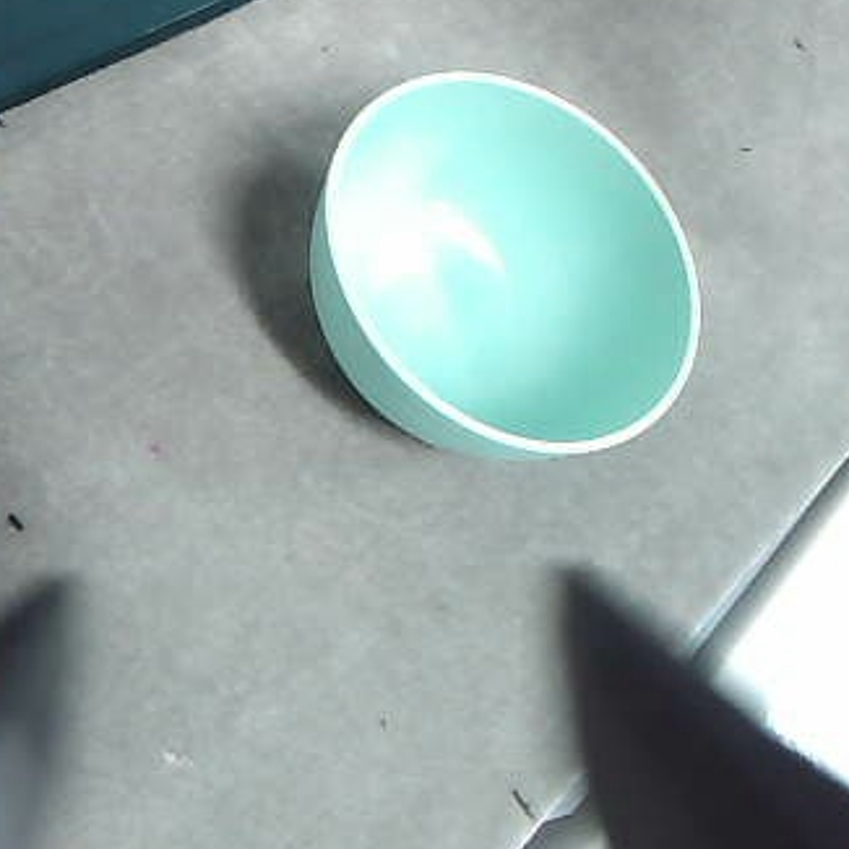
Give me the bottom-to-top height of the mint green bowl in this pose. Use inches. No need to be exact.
2
